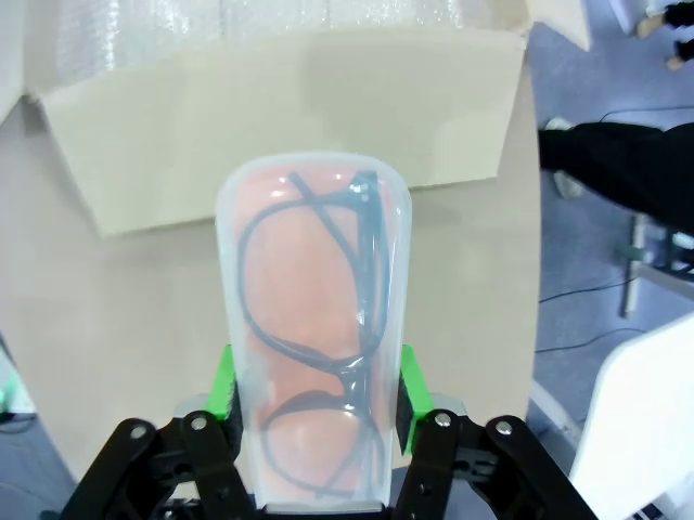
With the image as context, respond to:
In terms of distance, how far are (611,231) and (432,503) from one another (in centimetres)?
176.2

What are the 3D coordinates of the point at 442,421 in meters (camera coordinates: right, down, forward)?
(0.027, 0.043, 0.102)

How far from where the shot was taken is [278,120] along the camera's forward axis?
0.247 metres

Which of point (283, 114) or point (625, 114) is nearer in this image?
point (283, 114)

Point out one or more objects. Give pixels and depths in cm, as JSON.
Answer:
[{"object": "case", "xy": [316, 270], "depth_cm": 12.3}, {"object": "box", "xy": [281, 118], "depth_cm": 24.6}]

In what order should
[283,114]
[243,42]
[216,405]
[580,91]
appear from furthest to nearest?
[580,91] > [283,114] > [243,42] > [216,405]

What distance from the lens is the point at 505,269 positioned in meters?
0.384

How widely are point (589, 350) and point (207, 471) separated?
192.3 cm

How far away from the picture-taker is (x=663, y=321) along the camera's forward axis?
163.2 cm

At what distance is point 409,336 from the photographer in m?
0.386

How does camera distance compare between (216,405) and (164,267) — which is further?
(164,267)

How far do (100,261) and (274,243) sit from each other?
0.286 meters

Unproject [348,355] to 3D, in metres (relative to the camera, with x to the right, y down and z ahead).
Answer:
(0.000, 0.029, 0.128)

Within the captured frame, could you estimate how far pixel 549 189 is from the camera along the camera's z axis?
1318 mm

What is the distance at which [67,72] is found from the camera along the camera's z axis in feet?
0.718

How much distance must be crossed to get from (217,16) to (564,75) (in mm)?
1390

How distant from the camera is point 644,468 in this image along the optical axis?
24.31 inches

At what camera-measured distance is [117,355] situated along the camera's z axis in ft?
1.129
